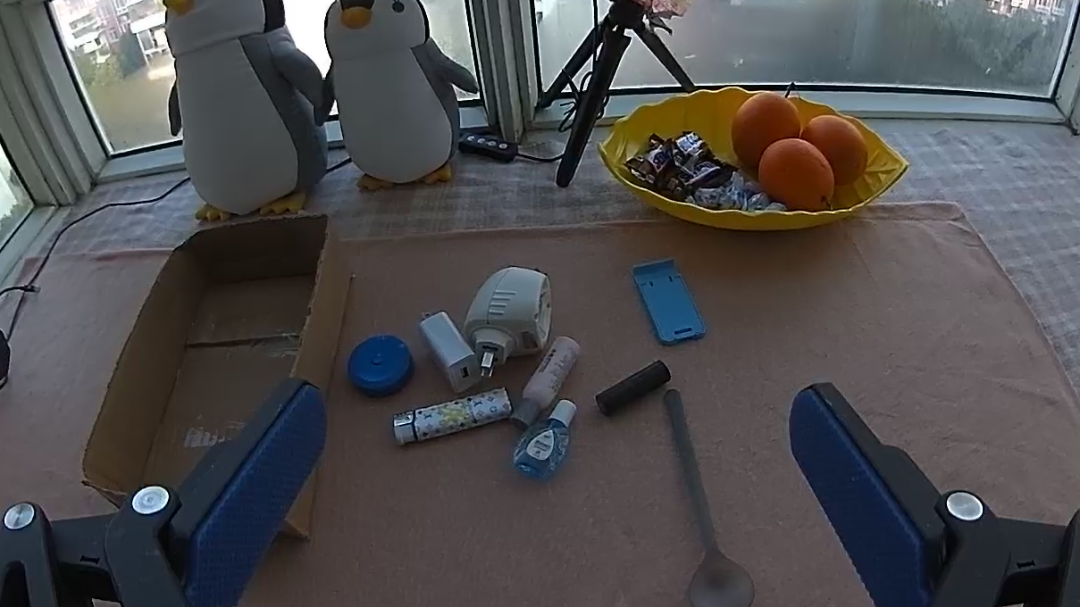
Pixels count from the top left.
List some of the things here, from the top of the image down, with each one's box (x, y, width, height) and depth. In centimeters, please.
1. yellow fruit bowl: [599, 87, 309, 143], 57.5 cm
2. orange fruit: [731, 92, 70, 81], 51.1 cm
3. orange fruit: [801, 114, 67, 73], 48.1 cm
4. orange fruit: [758, 138, 77, 74], 45.6 cm
5. cardboard box: [82, 215, 268, 322], 43.6 cm
6. white plug-in device: [463, 266, 88, 112], 36.5 cm
7. white plug-in device: [419, 312, 61, 81], 36.6 cm
8. blue round lid: [347, 335, 66, 61], 37.9 cm
9. black cylinder: [595, 360, 75, 56], 35.8 cm
10. small blue bottle: [513, 400, 63, 79], 31.8 cm

